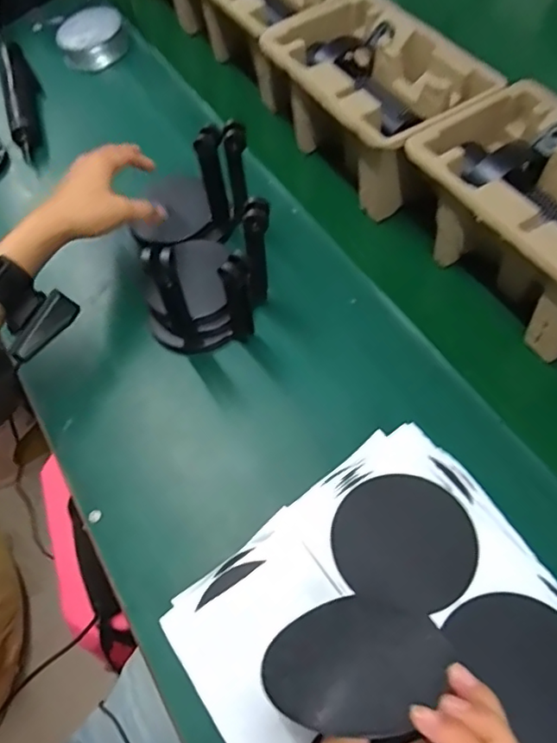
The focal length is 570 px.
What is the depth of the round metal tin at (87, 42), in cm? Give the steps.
Opposite edges: (55, 39), (128, 39)
Actual size ≈ 10.3 cm
Apparent size = 128 - 55 = 73 px
Depth = focal length * actual size / apparent size = 570 * 10.3 / 73 = 80.4 cm
